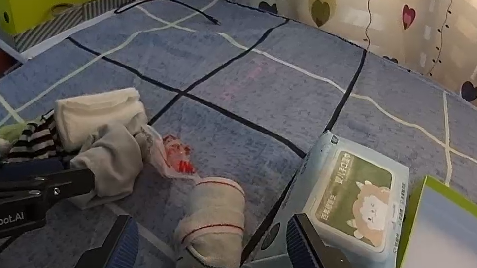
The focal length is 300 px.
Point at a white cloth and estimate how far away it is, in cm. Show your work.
Pixel: (210, 237)
Endpoints: (175, 231), (243, 236)
Span in the image = √((243 − 175)² + (236 − 231)²) = 68 px
True span ≈ 4.7 cm
Distance from the camera = focal length × true span / span in the image = 300 × 4.7 / 68 = 20.7 cm
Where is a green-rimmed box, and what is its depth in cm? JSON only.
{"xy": [453, 243], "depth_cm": 22.3}
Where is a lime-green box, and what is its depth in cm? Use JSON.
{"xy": [15, 12], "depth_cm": 44.9}
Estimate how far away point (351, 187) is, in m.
0.192
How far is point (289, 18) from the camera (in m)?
0.561
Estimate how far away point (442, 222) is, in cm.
24.0
